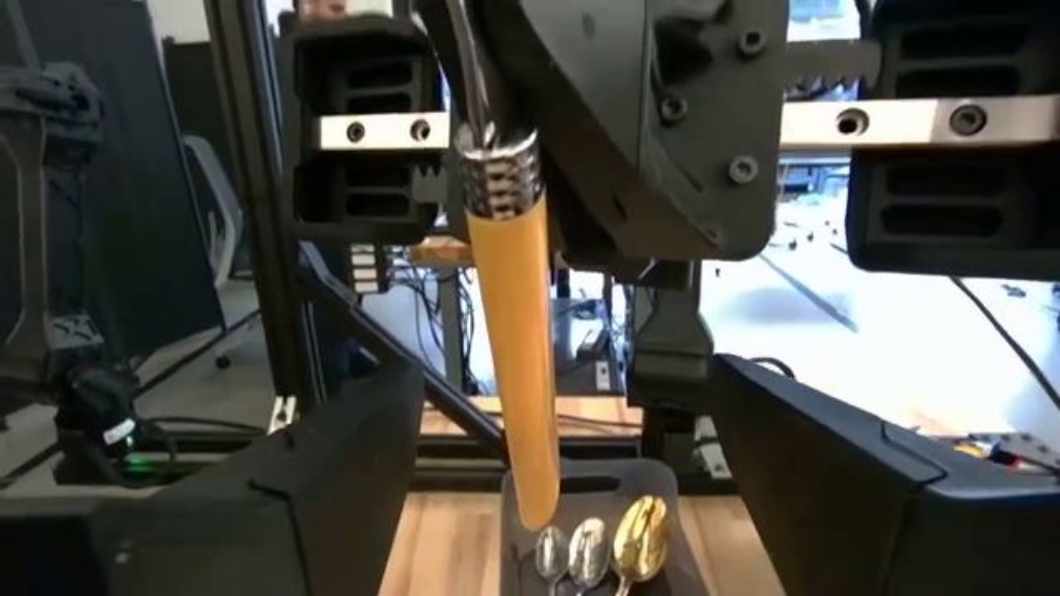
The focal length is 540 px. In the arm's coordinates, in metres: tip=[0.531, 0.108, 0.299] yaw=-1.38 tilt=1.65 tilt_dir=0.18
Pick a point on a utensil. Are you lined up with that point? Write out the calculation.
Utensil: at (515, 331)
Spot straight below the gripper: (579, 386)
Offset right in the picture ≈ -0.011 m
Offset up in the picture ≈ -0.024 m (as if seen from straight overhead; perspective puts the point's pixel above the landing spot)
Picture right, in the arm's axes = (cos(yaw), sin(yaw)) = (cos(-1.38), sin(-1.38)) = (0.190, -0.982)
Picture up, in the arm's axes = (-sin(yaw), cos(yaw)) = (0.982, 0.190)
Move = offset right · picture right + offset up · picture up = -0.011 · (0.190, -0.982) + (-0.024) · (0.982, 0.190) = (-0.026, 0.006) m
Target = tip + move = (0.531, 0.108) + (-0.026, 0.006) = (0.505, 0.114) m
Distance to move = √((-0.026)² + 0.006²) = 0.027 m
Lined up (within 0.02 m)? 0.027 ≥ 0.02, so no
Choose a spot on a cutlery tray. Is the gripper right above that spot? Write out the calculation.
Cutlery tray: at (653, 480)
Spot straight below the gripper: (579, 386)
Offset right in the picture ≈ 0.080 m
Offset up in the picture ≈ 0.294 m (as if seen from straight overhead; perspective puts the point's pixel below the landing spot)
Picture right, in the arm's axes = (cos(yaw), sin(yaw)) = (cos(-1.38), sin(-1.38)) = (0.190, -0.982)
Picture up, in the arm's axes = (-sin(yaw), cos(yaw)) = (0.982, 0.190)
Move = offset right · picture right + offset up · picture up = 0.080 · (0.190, -0.982) + 0.294 · (0.982, 0.190) = (0.304, -0.023) m
Target = tip + move = (0.531, 0.108) + (0.304, -0.023) = (0.835, 0.085) m
Distance to move = √(0.304² + (-0.023)²) = 0.305 m
Lined up (within 0.02 m)? 0.305 ≥ 0.02, so no
